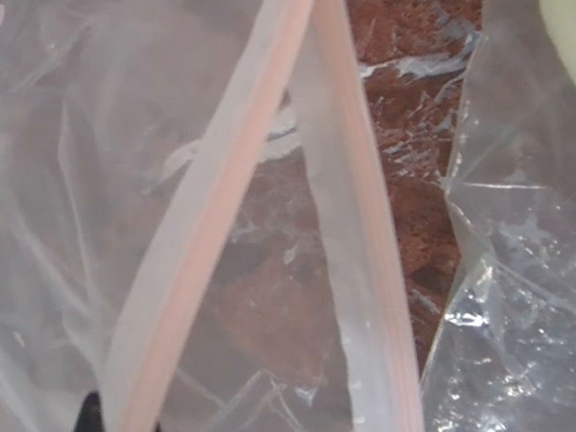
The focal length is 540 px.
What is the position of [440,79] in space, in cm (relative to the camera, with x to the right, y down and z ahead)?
(4.6, -4.2, 19.1)

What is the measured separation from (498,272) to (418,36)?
73 mm

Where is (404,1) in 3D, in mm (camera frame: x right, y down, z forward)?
(37, -67, 188)

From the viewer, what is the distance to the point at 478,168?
195 mm

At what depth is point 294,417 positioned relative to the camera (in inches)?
9.01

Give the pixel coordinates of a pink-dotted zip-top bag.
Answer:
(65, 136)

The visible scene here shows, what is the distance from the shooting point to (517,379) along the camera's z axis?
20.6 cm

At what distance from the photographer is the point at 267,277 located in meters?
0.220

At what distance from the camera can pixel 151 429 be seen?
0.086 metres

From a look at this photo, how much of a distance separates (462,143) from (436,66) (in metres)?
0.024

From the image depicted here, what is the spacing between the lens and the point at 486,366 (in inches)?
8.17

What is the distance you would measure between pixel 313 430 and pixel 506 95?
129 mm

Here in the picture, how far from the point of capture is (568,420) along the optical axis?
20.6 cm

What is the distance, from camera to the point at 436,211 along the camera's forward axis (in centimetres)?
20.1
